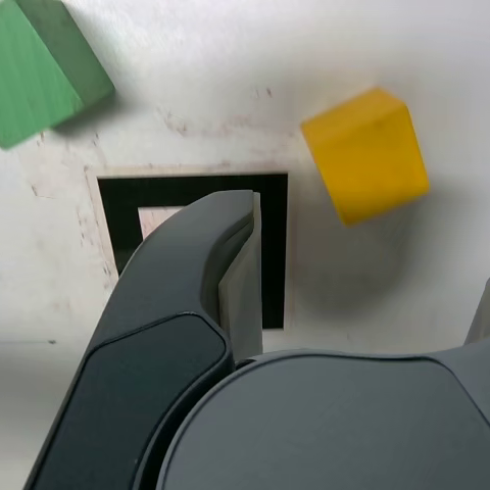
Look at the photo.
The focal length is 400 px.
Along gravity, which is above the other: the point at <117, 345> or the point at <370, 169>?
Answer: the point at <117, 345>
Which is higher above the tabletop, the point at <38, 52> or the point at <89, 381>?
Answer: the point at <89, 381>
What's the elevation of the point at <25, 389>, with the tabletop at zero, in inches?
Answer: 0.0 inches
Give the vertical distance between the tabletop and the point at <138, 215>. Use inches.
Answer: 0.0 inches
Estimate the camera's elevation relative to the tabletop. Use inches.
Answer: 7.7 inches
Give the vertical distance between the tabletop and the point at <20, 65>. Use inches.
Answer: 1.5 inches
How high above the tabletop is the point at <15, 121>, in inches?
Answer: 1.5 inches
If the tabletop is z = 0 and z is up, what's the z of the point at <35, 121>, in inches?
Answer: 1.5 inches
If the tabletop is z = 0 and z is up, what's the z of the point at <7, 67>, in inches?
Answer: 1.5 inches
